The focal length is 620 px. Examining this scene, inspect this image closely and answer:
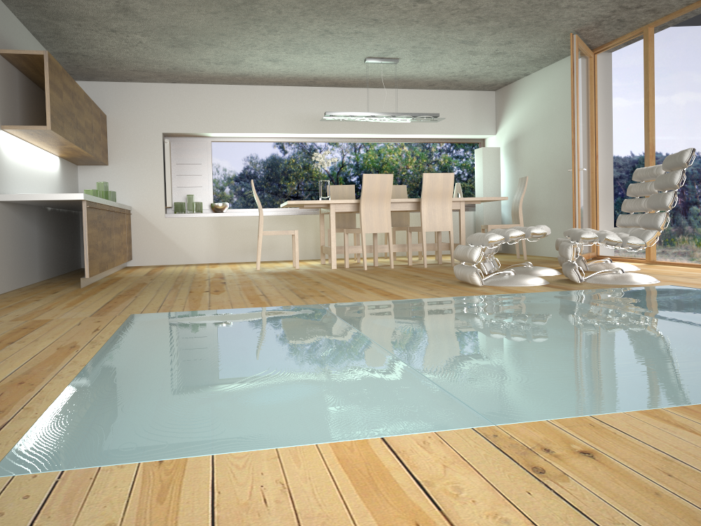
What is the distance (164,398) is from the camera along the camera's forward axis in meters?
1.81

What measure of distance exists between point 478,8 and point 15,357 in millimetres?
4901

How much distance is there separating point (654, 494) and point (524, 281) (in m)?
3.60

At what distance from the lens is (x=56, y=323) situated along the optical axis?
3.33 m

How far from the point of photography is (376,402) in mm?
1715

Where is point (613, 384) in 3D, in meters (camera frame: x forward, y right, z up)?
(1.83, 0.77, -0.36)

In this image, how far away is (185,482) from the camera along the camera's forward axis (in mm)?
1213

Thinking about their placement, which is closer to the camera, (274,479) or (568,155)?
(274,479)

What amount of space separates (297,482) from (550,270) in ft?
15.3

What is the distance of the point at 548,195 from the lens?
8.02 m

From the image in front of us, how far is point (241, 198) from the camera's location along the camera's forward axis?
901cm

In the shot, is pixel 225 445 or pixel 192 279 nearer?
pixel 225 445

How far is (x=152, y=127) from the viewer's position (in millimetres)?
8271

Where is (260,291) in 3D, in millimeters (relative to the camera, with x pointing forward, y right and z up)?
(4673, -679, -215)

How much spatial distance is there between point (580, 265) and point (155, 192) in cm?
551

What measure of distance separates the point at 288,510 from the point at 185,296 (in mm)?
3555

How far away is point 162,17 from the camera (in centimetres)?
569

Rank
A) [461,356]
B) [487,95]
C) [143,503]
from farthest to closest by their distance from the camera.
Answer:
[487,95], [461,356], [143,503]

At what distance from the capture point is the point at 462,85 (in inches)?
351

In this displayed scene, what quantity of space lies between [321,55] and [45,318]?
4.71 meters

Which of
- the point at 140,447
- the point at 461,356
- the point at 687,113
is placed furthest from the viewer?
the point at 687,113

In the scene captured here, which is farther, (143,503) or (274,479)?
(274,479)

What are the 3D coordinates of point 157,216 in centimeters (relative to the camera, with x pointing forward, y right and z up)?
(835, -261, 63)
